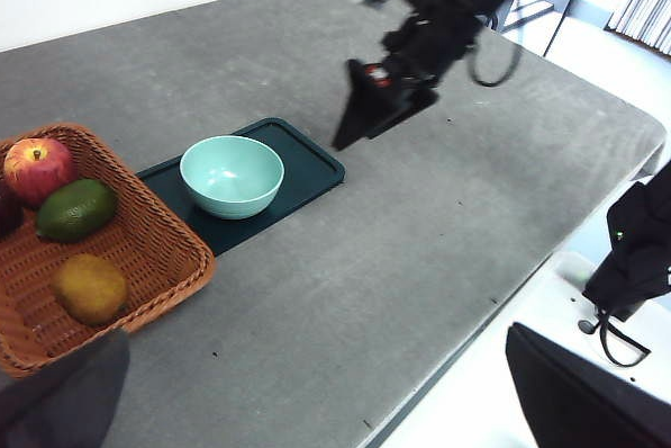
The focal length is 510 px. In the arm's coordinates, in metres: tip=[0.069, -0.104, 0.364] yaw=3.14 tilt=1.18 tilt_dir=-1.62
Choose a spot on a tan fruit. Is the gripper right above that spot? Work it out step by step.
Tan fruit: pixel (90, 289)
Going straight down, the gripper lands: below the picture
Gap right in the picture ≈ -0.182 m
Gap up in the picture ≈ 0.227 m
Picture right, in the arm's axes = (cos(yaw), sin(yaw)) = (cos(3.14), sin(3.14)) = (-1.000, 0.002)
Picture up, in the arm's axes = (-sin(yaw), cos(yaw)) = (-0.002, -1.000)
Move = gap right × picture right + gap up × picture up = -0.182 × (-1.000, 0.002) + 0.227 × (-0.002, -1.000) = (0.182, -0.227) m
New position = tip + move = (0.069, -0.104) + (0.182, -0.227) = (0.251, -0.331) m
Distance to move = √(0.182² + (-0.227)²) = 0.291 m
Lined up (within 0.02 m)? 0.291 ≥ 0.02, so no
